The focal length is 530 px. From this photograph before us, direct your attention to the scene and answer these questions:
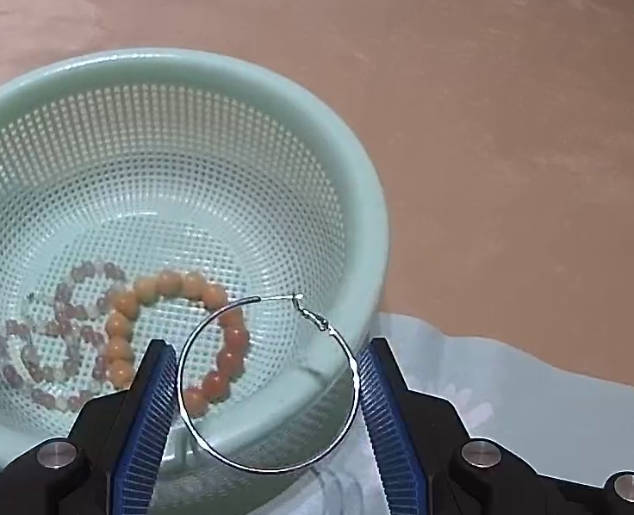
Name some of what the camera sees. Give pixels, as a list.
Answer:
- large silver hoop earring (269,382)

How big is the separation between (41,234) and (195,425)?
172 millimetres

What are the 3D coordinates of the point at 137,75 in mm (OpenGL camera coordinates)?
(-89, 92, -245)

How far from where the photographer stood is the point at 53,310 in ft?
0.762

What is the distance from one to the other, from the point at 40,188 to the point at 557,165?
336 mm

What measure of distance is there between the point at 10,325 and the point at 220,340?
102 mm

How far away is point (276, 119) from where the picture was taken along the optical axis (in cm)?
24.1

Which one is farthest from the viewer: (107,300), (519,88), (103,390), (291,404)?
(519,88)

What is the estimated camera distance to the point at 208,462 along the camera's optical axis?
0.140 m

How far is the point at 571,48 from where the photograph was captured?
0.483m

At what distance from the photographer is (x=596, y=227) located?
314 millimetres

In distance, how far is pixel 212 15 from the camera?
43.1 centimetres

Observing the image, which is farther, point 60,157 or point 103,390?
point 60,157

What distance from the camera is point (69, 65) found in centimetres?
23.1

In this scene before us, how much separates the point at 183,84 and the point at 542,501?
24.1 centimetres

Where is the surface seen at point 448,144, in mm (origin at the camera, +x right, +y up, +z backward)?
(90, 76, -347)

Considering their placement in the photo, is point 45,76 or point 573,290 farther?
point 573,290

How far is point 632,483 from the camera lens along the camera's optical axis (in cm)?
6.9
